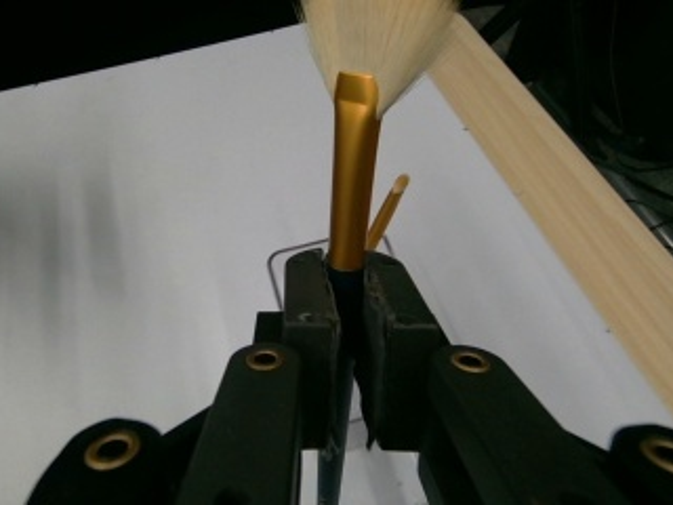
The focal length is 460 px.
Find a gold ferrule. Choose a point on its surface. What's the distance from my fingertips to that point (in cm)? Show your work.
Where the fingertips would meet: pixel (330, 279), depth ≈ 11.2 cm
Gold ferrule: pixel (358, 120), depth ≈ 8.0 cm
Forward = object depth - fingertip depth = 8.0 - 11.2 = -3.2 cm
Right of the fingertips ≈ 0.2 cm
Down from the fingertips ≈ -2.9 cm
Straight-line distance = √(forward² + right² + down²) = √((-3.2)² + 0.2² + (-2.9)²) = 4.3 cm
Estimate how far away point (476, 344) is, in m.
0.305
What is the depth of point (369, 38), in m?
0.077
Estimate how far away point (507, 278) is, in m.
0.329
